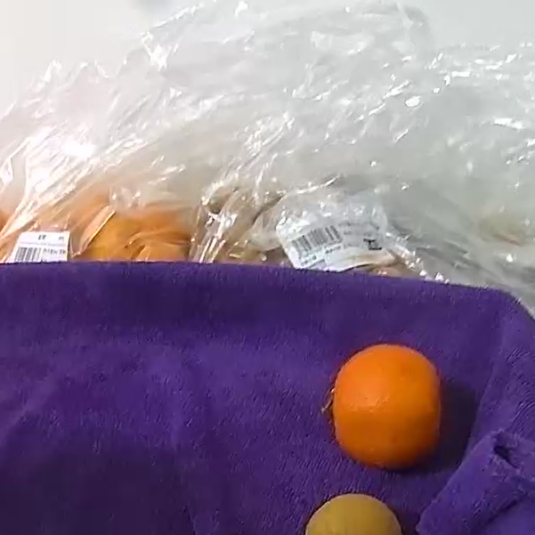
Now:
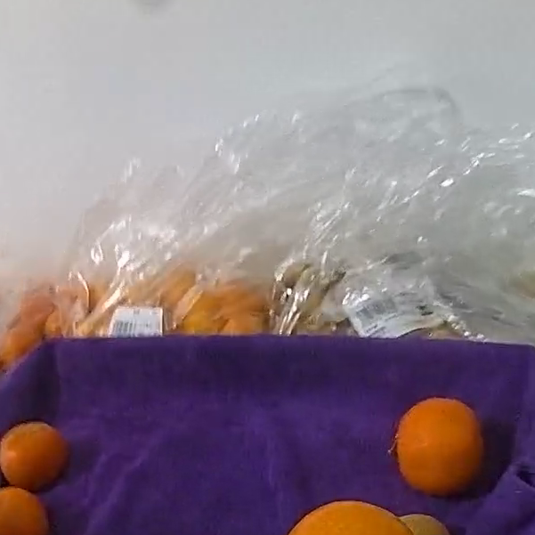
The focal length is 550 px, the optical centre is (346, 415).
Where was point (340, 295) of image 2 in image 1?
[274, 220]
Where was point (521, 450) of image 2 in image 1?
[489, 419]
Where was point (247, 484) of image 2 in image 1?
[146, 444]
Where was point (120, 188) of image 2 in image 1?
[36, 96]
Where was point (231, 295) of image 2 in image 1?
[150, 220]
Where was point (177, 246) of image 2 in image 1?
[95, 163]
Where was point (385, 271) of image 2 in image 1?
[329, 195]
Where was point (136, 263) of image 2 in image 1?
[48, 182]
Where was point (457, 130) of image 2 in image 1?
[428, 48]
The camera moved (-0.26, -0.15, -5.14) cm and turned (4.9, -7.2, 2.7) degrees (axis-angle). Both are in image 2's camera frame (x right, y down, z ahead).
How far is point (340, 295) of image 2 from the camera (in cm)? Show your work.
In image 1: (274, 220)
Lens distortion: too large to triangulate
Estimated depth ≈ 31.6 cm
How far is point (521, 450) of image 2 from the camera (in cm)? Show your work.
In image 1: (489, 419)
Lens distortion: too large to triangulate
Estimated depth ≈ 21.8 cm
